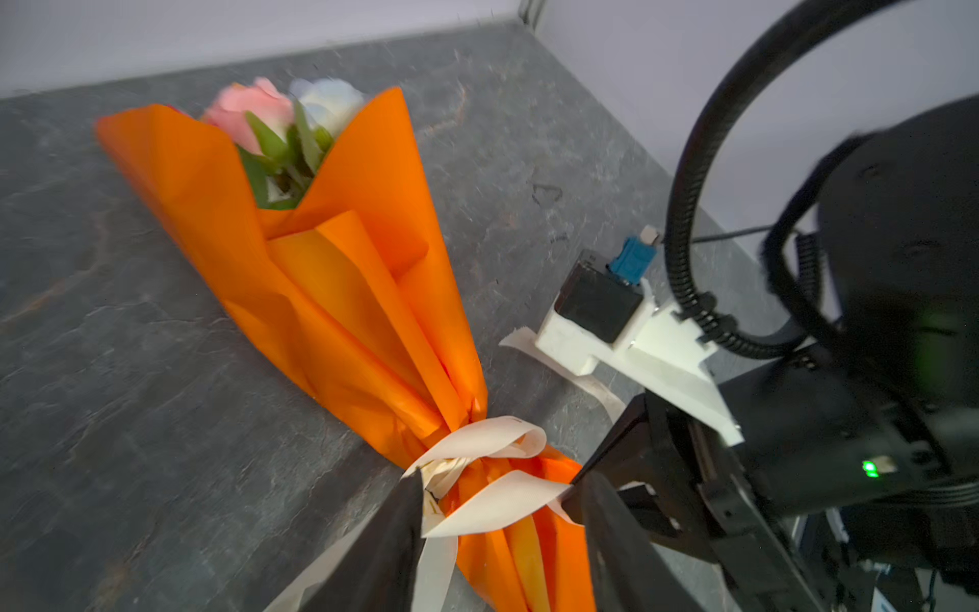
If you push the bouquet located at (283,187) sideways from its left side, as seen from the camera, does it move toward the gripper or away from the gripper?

toward the gripper

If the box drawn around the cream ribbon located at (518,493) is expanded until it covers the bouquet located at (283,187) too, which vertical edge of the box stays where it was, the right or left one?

right

